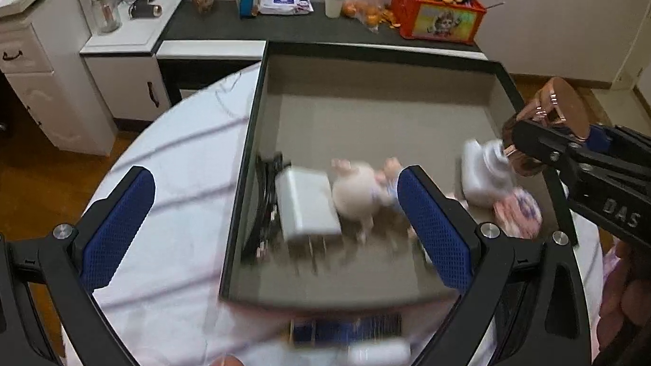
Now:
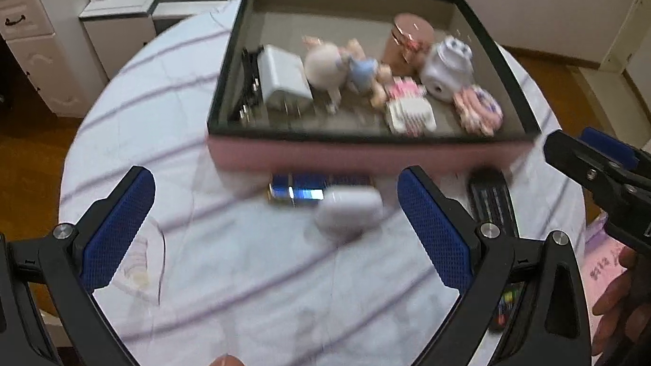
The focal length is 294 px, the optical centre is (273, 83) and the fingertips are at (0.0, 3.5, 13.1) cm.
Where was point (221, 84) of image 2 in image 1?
[235, 219]
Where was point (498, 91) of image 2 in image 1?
[538, 191]
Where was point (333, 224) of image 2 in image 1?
out of view
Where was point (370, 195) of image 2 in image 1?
[399, 349]
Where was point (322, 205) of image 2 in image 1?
[347, 359]
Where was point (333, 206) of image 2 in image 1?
[358, 364]
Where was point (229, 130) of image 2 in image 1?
[247, 302]
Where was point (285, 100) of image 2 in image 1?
[310, 239]
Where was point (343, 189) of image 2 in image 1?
[369, 344]
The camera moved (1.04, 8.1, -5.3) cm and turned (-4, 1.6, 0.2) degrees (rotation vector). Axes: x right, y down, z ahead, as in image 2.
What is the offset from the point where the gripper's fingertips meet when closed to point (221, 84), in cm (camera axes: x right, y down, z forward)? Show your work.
In image 1: (235, 219)
Lens distortion: too large to triangulate
Estimated depth ≈ 21.8 cm
Right of the camera = (x − centre x) × depth / focal length = (221 − 273) × 21.8 / 294 = -3.9 cm
Down from the camera = (y − centre y) × depth / focal length = (84 − 83) × 21.8 / 294 = 0.1 cm
Offset = (right, down, depth) − fingertips = (-3.9, 0.1, 21.8) − (0.0, 3.5, 13.1) = (-3.9, -3.4, 8.7) cm
Is that point where the fingertips would close? no
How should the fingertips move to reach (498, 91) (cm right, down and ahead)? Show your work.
In image 1: (538, 191)
Lens distortion: too large to triangulate
Estimated depth ≈ 24.6 cm
Right of the camera ≈ 24.1 cm
Down from the camera ≈ 0.8 cm
Offset = (right, down, depth) − fingertips = (24.1, 0.8, 24.6) − (0.0, 3.5, 13.1) = (24.1, -2.7, 11.5) cm
Is that point where the fingertips would close? no
